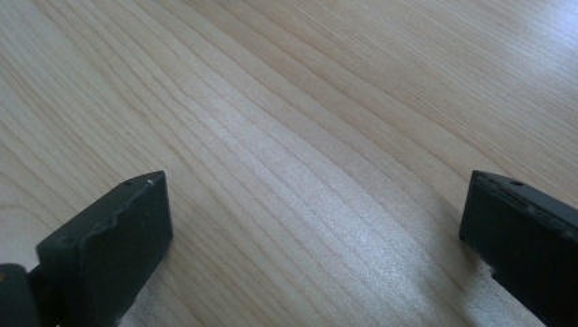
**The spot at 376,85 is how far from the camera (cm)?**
It's about 12.4cm away.

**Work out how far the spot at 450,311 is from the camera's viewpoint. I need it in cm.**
About 8.7cm from the camera.

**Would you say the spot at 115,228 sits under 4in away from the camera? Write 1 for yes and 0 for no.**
1

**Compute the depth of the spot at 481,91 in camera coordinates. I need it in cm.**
The depth is 12.2cm.

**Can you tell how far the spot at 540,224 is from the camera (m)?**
Looks like 0.060m.

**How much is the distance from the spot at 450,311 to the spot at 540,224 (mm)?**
41mm or so.

